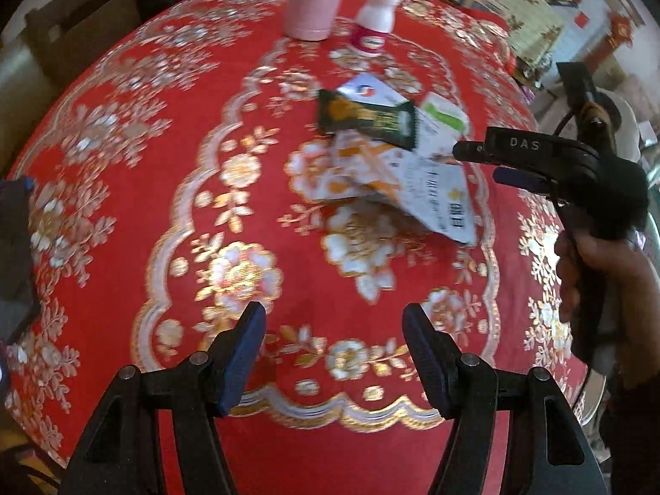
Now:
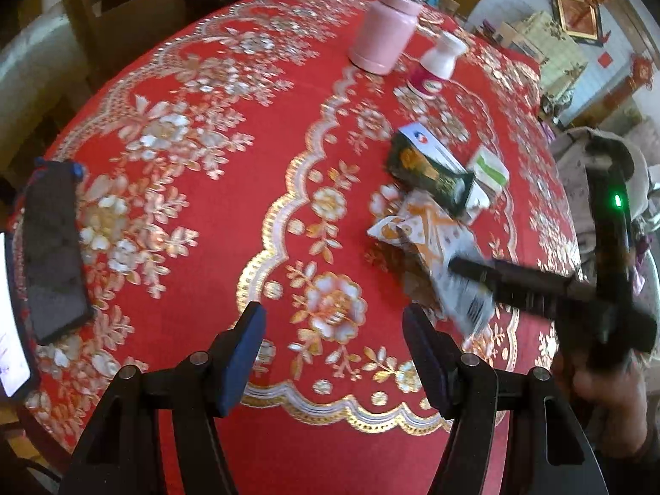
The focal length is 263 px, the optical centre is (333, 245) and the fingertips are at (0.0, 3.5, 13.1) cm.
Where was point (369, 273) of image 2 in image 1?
[285, 239]
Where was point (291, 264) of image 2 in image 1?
[197, 238]
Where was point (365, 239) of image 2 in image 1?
[280, 202]
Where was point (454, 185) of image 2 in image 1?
[396, 118]
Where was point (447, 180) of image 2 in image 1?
[387, 115]
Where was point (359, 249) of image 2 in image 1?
[274, 214]
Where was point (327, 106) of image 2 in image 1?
[249, 77]
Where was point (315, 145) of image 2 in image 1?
[231, 116]
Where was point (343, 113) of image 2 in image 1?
[266, 81]
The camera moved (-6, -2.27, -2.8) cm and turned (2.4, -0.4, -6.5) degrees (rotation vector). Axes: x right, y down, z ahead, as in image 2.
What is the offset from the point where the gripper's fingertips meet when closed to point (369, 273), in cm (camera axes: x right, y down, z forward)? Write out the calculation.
In image 1: (285, 239)
Lens distortion: small
Without the rotation = (285, 239) rotated by (-2.4, 0.4, 6.5) degrees = (287, 245)
Disparity in x = 287 − 369 = -82 px
Pixels from centre = 287 − 333 = -46 px
Depth = (focal length × move right − pixels from centre × move ahead) / disparity = (263 × (-6) − (-46) × (-2.8)) / (-82) = (-1578 − 128.8) / (-82) = -1706.8 / (-82) = 20.8 cm
Right of the camera = (x − centre x) × depth / focal length = (369 − 333) × 20.8 / 263 = 2.8 cm
Down from the camera = (y − centre y) × depth / focal length = (273 − 245) × 20.8 / 263 = 2.2 cm
From the fingertips = (right, down, depth) − fingertips = (2.8, 2.2, 20.8) − (0.0, 3.5, 13.1) = (2.8, -1.3, 7.7) cm
If I closed now, would that point be between the fingertips? no
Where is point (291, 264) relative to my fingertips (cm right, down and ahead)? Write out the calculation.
In image 1: (197, 238)
Lens distortion: too large to triangulate
Estimated depth ≈ 19.1 cm
Right of the camera = (x − centre x) × depth / focal length = (291 − 333) × 19.1 / 263 = -3.1 cm
Down from the camera = (y − centre y) × depth / focal length = (264 − 245) × 19.1 / 263 = 1.4 cm
From the fingertips = (right, down, depth) − fingertips = (-3.1, 1.4, 19.1) − (0.0, 3.5, 13.1) = (-3.1, -2.1, 6.0) cm
If I closed now, would that point be between the fingertips? no
